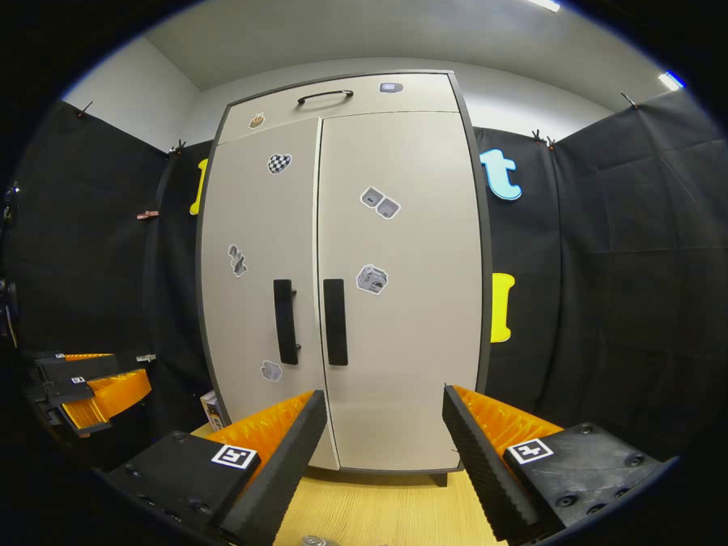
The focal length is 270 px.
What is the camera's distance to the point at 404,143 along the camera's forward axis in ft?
1.25

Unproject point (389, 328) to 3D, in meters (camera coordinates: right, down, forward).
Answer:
(0.038, 0.094, 0.377)

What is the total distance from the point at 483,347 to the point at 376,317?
17.7cm

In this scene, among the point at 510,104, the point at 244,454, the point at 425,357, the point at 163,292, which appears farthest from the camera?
the point at 510,104

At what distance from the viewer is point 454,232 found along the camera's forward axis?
1.200 feet

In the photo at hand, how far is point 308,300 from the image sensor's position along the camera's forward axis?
1.313ft

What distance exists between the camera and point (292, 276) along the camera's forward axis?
405 millimetres

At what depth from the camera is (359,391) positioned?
38.2cm

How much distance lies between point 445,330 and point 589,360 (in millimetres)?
892

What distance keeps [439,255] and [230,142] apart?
0.50 metres

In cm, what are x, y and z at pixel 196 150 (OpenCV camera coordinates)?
(-77.9, -63.8, 88.3)

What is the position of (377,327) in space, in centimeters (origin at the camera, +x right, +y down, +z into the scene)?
(2.0, 9.3, 37.9)

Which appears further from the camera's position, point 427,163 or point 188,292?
point 188,292

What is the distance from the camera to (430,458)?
14.57 inches

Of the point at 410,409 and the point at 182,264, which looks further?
the point at 182,264

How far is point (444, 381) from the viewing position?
36.7 cm

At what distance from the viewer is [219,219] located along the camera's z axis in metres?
0.44

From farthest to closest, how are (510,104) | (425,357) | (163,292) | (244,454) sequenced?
(510,104) → (163,292) → (425,357) → (244,454)

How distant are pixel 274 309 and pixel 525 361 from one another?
42.42 inches

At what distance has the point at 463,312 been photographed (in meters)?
0.36

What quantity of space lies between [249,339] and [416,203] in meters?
0.39

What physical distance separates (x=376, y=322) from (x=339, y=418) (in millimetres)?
212

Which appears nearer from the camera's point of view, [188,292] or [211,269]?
[211,269]
